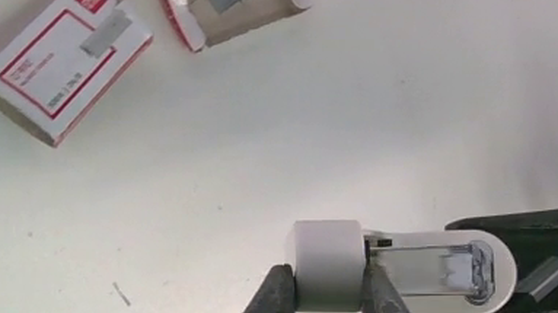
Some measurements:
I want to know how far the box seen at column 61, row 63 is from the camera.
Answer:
about 0.255 m
